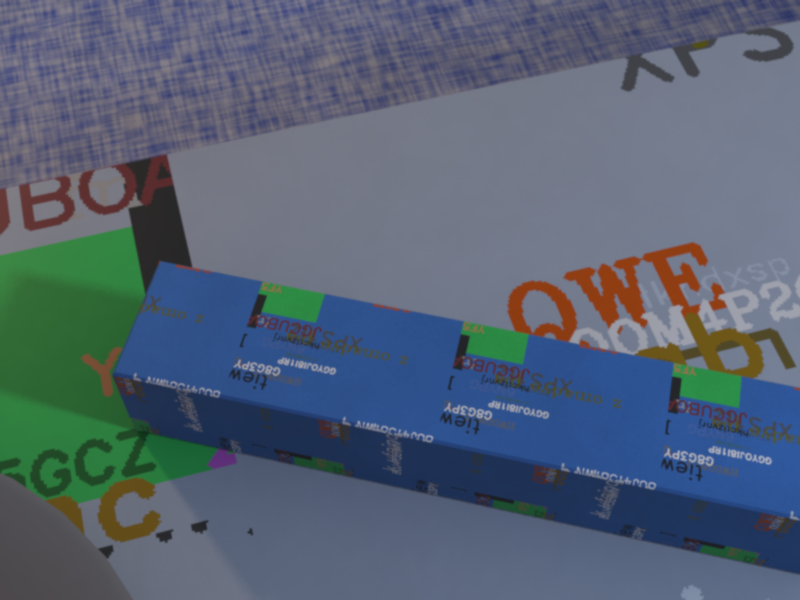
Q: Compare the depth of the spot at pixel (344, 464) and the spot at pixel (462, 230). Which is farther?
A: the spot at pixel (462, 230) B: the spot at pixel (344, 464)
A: A: the spot at pixel (462, 230)
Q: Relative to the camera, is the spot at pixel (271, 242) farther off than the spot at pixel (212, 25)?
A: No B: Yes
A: A: No
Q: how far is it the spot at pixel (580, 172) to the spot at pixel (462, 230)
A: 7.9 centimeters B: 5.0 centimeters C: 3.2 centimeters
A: B: 5.0 centimeters
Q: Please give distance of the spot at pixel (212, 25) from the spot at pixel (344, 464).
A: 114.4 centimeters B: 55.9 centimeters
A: A: 114.4 centimeters
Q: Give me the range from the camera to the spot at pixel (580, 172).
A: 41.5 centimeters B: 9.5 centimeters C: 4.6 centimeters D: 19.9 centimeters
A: A: 41.5 centimeters
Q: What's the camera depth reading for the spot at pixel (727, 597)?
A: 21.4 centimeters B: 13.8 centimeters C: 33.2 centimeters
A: C: 33.2 centimeters
